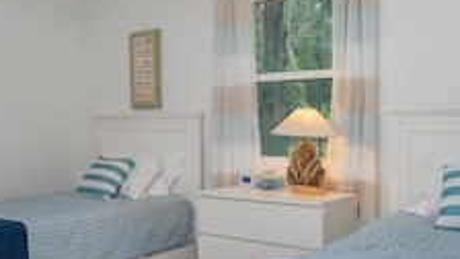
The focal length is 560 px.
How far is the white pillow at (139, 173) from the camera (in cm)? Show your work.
Opposite edges: (151, 152), (132, 198)
Physical size ≈ 35.6 cm
Size in pixels = √((151 − 132)² + (198 − 152)²) = 50 px
Distance from the camera = focal length × physical size ÷ size in pixels = 560 × 35.6 ÷ 50 = 398.7 cm
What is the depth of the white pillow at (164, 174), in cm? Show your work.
Opposite edges: (175, 152), (159, 196)
Physical size ≈ 33.7 cm
Size in pixels = √((175 − 159)² + (196 − 152)²) = 47 px
Distance from the camera = focal length × physical size ÷ size in pixels = 560 × 33.7 ÷ 47 = 401.5 cm
